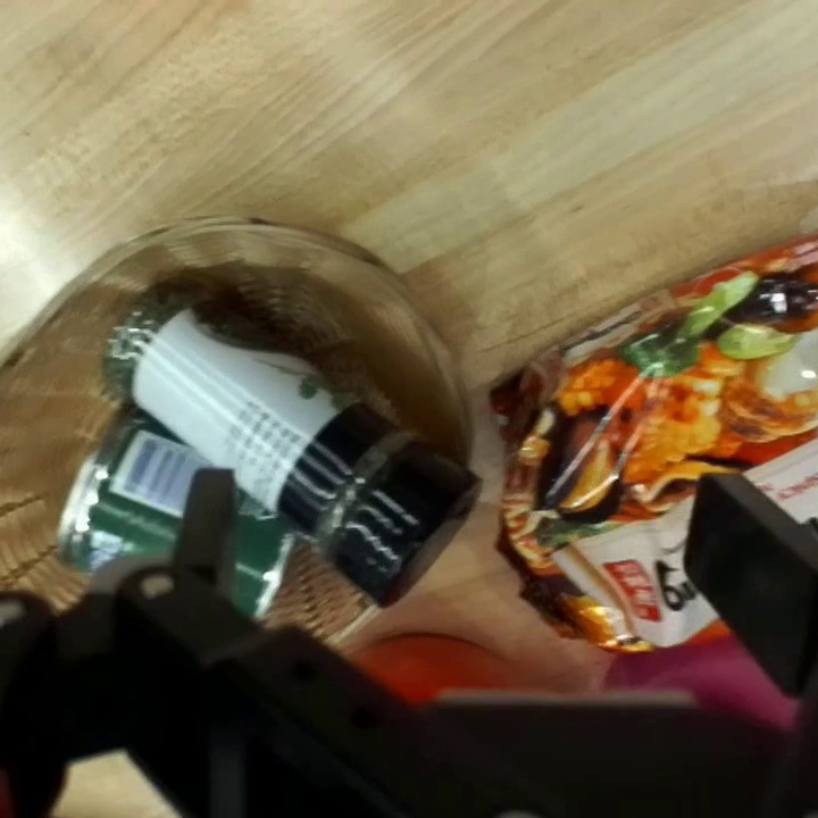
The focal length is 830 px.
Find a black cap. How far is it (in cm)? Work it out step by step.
Pixel: (403, 520)
Opposite edges: (353, 581), (451, 460)
Size in the image = √((451 - 353)² + (581 - 460)²) = 156 px
True size ≈ 4.6 cm
Depth = focal length × true size / size in the image = 830 × 4.6 / 156 = 24.5 cm
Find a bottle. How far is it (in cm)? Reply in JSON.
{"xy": [358, 484], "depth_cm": 23.9}
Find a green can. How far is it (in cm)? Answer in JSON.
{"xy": [131, 486], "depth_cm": 27.5}
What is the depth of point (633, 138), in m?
0.271
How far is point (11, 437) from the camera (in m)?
0.318
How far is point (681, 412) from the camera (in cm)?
26.6
